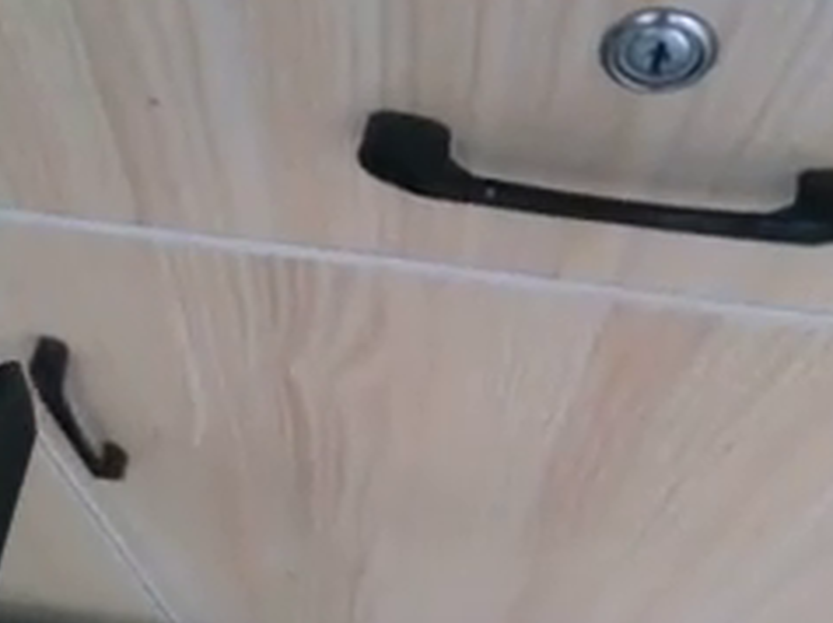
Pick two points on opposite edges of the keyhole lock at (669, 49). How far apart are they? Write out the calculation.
True span ~ 2.4 cm
Edge pixels: (603, 49), (715, 49)
Span in the image = 715 - 603 = 112 px
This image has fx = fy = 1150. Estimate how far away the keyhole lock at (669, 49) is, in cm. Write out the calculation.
Depth = focal length * true span / span in the image = 1150 * 2.4 / 112 = 24.6 cm
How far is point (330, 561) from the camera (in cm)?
65.9
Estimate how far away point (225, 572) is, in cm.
70.6
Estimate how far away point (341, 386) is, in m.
0.42
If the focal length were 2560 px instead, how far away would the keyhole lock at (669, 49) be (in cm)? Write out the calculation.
Depth = focal length * true span / span in the image = 2560 * 2.4 / 112 = 54.9 cm
